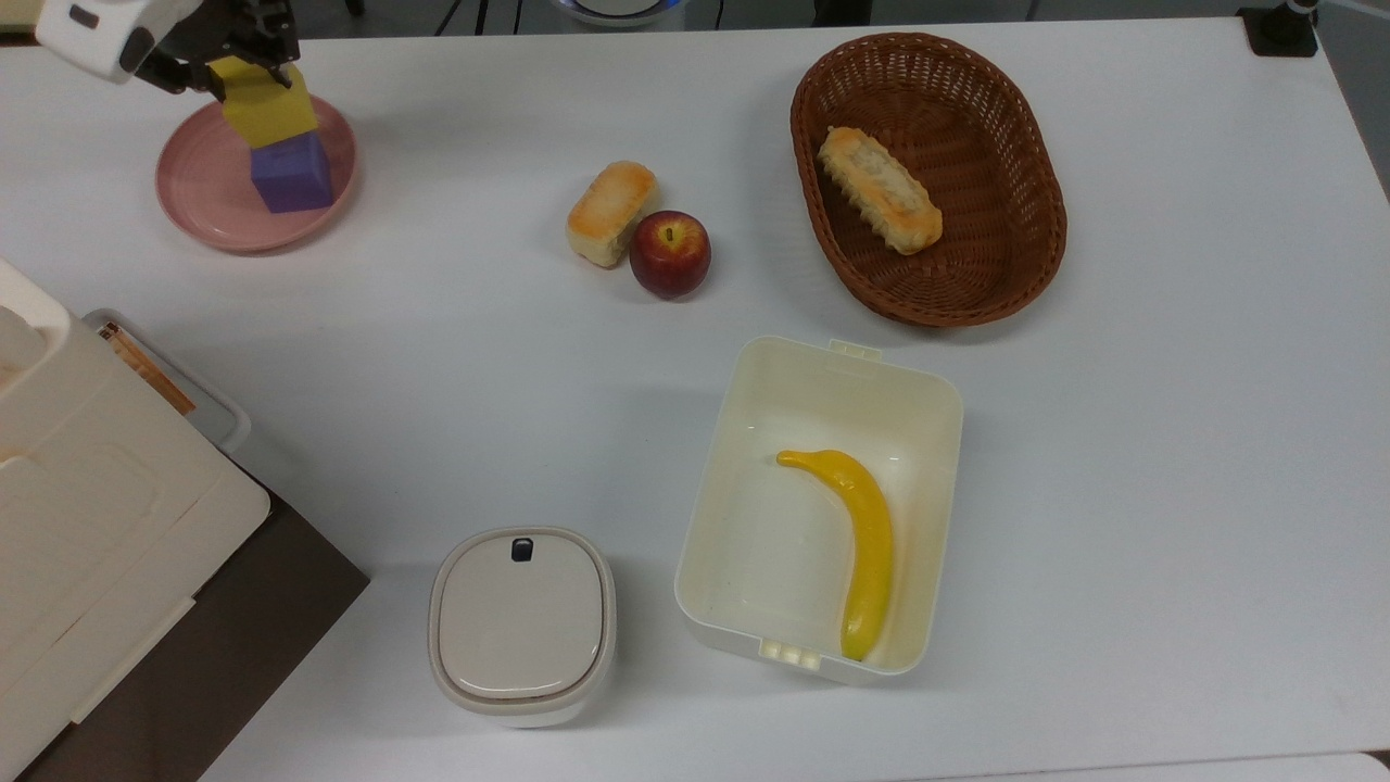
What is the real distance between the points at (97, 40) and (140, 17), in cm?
3.3
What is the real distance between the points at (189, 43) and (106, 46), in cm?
7.8
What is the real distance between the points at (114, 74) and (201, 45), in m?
0.085
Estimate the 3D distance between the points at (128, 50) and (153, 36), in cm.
2.3
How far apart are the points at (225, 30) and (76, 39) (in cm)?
10.9
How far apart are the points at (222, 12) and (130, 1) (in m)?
0.082
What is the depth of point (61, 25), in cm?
65.6
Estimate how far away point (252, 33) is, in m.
0.779
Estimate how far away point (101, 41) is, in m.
0.656
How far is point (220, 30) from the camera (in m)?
0.735
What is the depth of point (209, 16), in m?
0.715
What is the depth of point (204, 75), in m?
0.804
